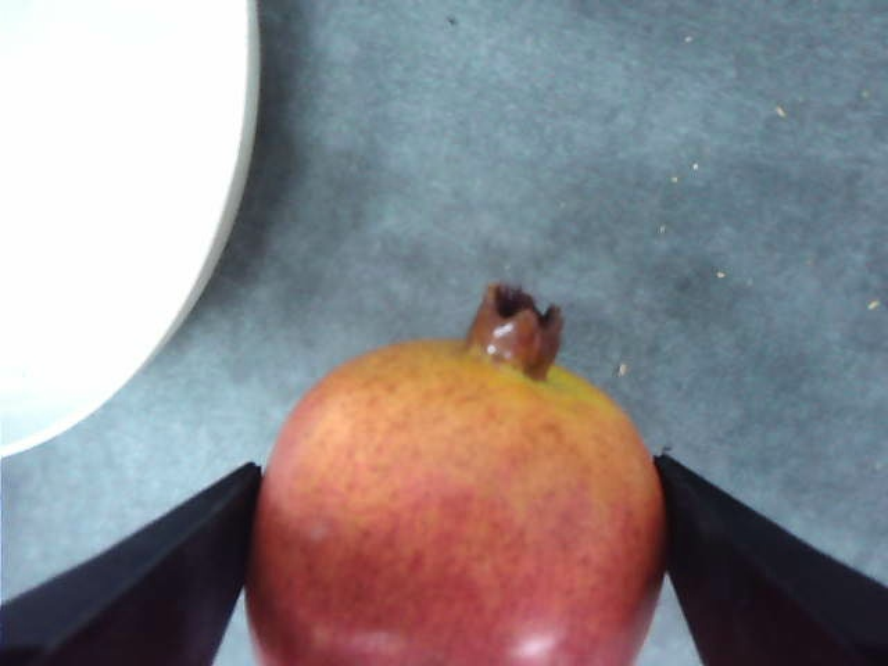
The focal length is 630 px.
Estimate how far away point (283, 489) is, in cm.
9.7
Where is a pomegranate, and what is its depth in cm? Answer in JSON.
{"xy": [458, 486], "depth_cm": 8.8}
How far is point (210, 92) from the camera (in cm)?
14.5
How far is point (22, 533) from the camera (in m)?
0.188
